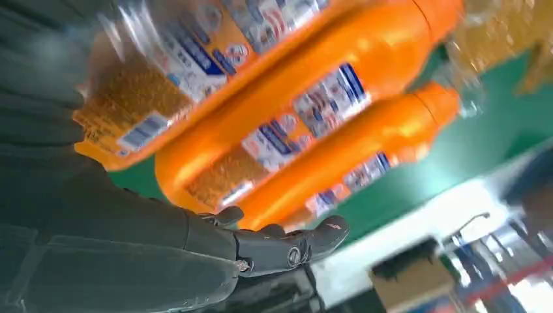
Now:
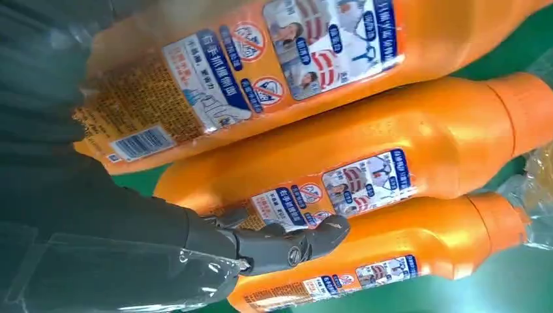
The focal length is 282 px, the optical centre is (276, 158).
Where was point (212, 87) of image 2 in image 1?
[190, 65]
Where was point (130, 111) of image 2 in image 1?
[126, 107]
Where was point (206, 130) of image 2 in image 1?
[194, 103]
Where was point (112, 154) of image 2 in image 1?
[120, 150]
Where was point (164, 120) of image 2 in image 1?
[158, 106]
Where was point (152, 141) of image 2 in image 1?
[152, 127]
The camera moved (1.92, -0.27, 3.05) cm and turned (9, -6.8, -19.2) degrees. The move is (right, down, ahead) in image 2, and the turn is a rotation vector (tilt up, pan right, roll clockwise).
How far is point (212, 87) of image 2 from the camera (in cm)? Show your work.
In image 1: (190, 65)
Lens distortion: small
With the camera's turn undone = (190, 65) rotated by (-9, 6.8, 19.2) degrees = (253, 97)
Disparity in x = 253 − 212 = 41 px
Pixels from centre = 253 − 276 = -23 px
Depth = (focal length × move right − pixels from centre × move ahead) ÷ disparity = (282 × 1.92 − (-23) × 3.05) ÷ 41 = (541.44 − (-70.15)) ÷ 41 = 611.59 ÷ 41 = 14.9 cm
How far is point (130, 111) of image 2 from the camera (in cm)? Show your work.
In image 1: (126, 107)
Lens distortion: small
With the camera's turn undone = (126, 107) rotated by (-9, 6.8, 19.2) degrees = (185, 115)
Disparity in x = 185 − 130 = 55 px
Pixels from centre = 185 − 276 = -91 px
Depth = (focal length × move right − pixels from centre × move ahead) ÷ disparity = (282 × 1.92 − (-91) × 3.05) ÷ 55 = (541.44 − (-277.55)) ÷ 55 = 818.99 ÷ 55 = 14.9 cm
